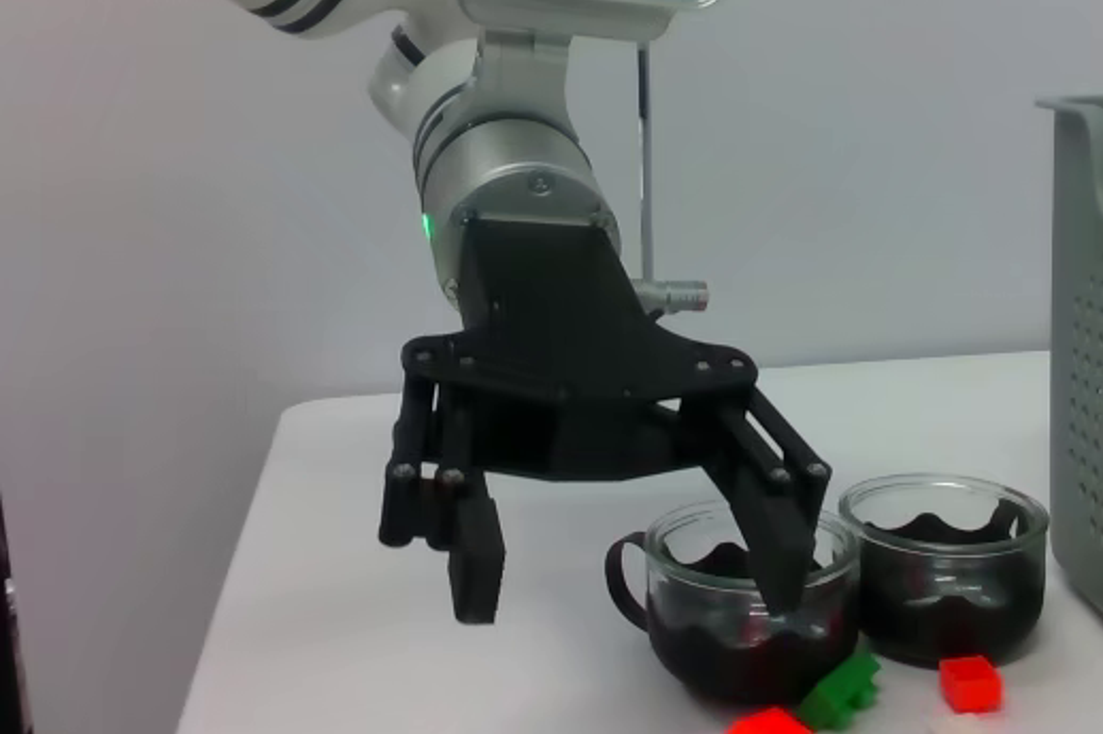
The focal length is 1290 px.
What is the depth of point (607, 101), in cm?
83.3
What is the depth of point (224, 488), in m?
0.841
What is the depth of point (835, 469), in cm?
68.5
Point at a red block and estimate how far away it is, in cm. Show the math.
Location: (972, 686)
Edges: (942, 684), (1001, 684)
Span in the image = 1001 - 942 = 59 px
Actual span ~ 2.0 cm
Depth = focal length * actual span / span in the image = 1290 * 2.0 / 59 = 43.7 cm
